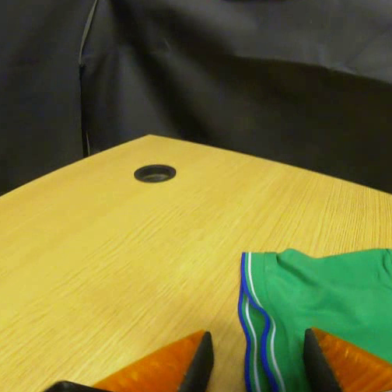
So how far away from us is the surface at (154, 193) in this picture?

Approximately 11.1 in

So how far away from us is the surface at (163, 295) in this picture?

Approximately 6.2 in

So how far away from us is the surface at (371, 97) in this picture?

Approximately 10.3 in

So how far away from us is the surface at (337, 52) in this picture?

Approximately 10.2 in

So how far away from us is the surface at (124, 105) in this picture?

Approximately 19.7 in

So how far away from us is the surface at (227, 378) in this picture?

Approximately 4.0 in

